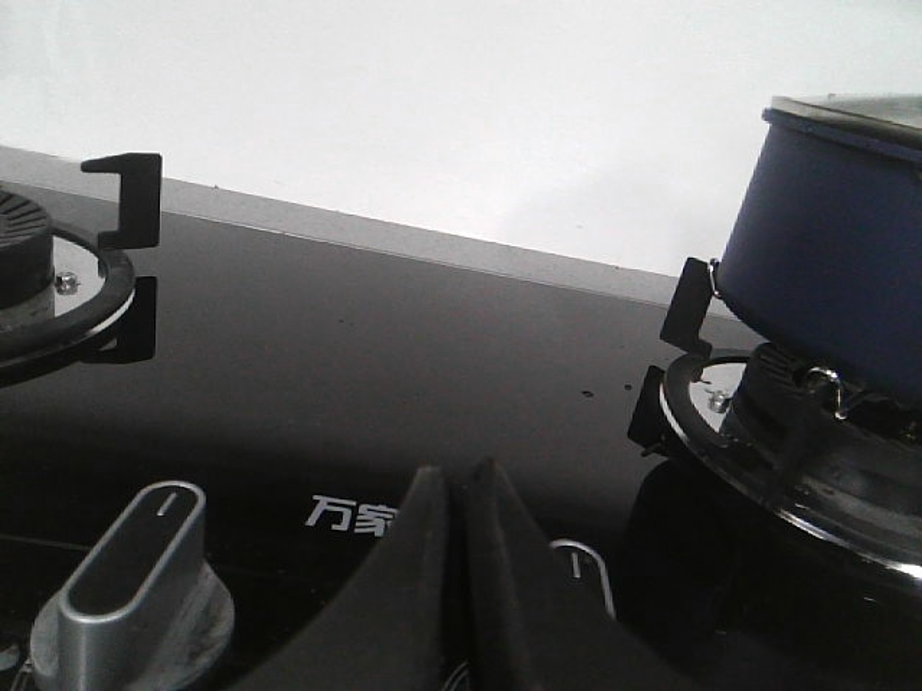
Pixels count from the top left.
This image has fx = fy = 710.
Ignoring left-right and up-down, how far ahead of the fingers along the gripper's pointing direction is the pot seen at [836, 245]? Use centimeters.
15.2 centimeters
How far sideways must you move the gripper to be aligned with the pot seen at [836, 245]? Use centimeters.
right: 13.8 centimeters
